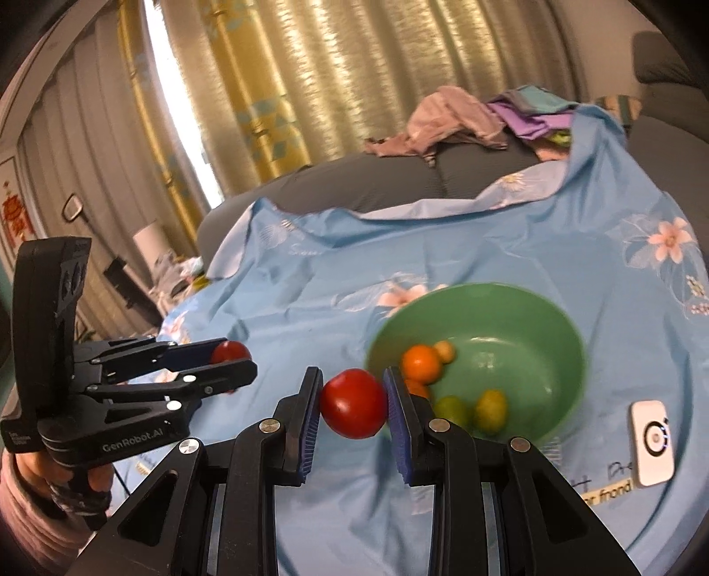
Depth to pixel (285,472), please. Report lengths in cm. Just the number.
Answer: 6.3
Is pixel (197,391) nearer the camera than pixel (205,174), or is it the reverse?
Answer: pixel (197,391)
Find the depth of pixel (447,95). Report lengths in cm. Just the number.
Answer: 50.8
